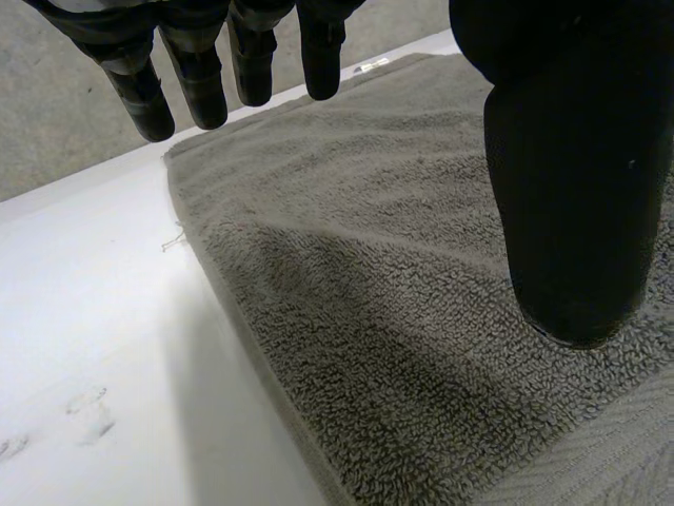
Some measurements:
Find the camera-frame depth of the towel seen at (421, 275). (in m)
0.191m
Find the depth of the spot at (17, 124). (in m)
0.580m
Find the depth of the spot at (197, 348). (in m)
0.191m
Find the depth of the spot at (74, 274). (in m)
0.298m
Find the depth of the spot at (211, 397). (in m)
0.165m
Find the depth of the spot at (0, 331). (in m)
0.255m
